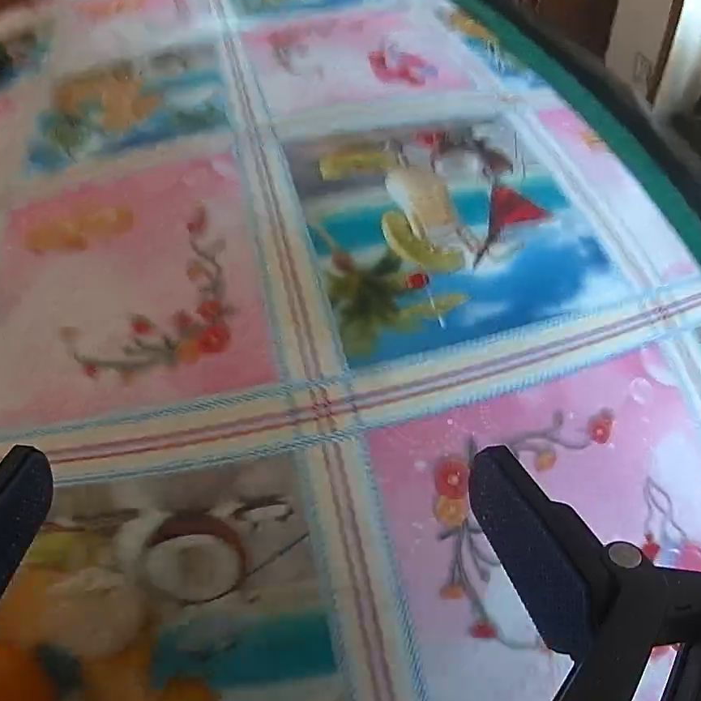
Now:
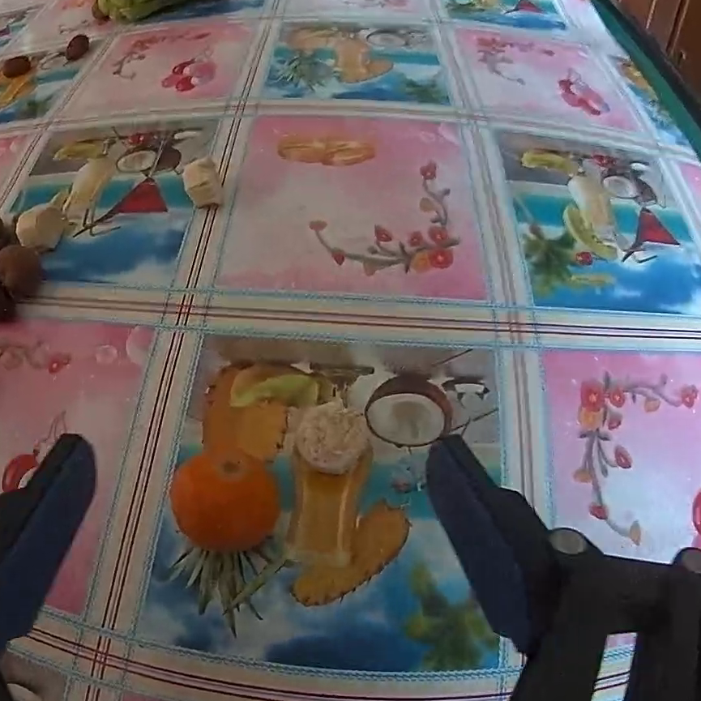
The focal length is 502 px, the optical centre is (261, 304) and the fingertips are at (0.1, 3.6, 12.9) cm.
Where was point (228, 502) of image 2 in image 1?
[7, 690]
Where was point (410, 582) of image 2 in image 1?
out of view
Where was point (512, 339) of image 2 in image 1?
[320, 428]
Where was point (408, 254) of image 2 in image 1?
[173, 344]
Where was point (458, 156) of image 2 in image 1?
[235, 191]
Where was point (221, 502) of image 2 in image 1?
[0, 690]
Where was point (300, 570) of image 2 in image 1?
out of view
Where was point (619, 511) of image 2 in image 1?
[514, 622]
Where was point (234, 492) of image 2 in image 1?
[10, 677]
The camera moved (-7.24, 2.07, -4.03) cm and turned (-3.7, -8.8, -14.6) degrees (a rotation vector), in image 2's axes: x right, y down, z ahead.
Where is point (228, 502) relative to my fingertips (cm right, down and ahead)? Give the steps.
In image 1: (7, 690)
Lens distortion: too large to triangulate
Depth ≈ 14.0 cm
Right of the camera ≈ -1.0 cm
Down from the camera ≈ 5.9 cm
From the fingertips = (right, down, depth) − fingertips = (-1.0, 5.9, 14.0) − (0.1, 3.6, 12.9) = (-1.1, 2.3, 1.1) cm
Between the fingers? no
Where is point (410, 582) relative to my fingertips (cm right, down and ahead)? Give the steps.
In image 1: out of view, so can't triangulate
Depth ≈ 14.3 cm
Right of the camera ≈ 5.0 cm
Down from the camera ≈ 9.2 cm
From the fingertips = (right, down, depth) − fingertips = (5.0, 9.2, 14.3) − (0.1, 3.6, 12.9) = (4.9, 5.6, 1.4) cm
Between the fingers? no
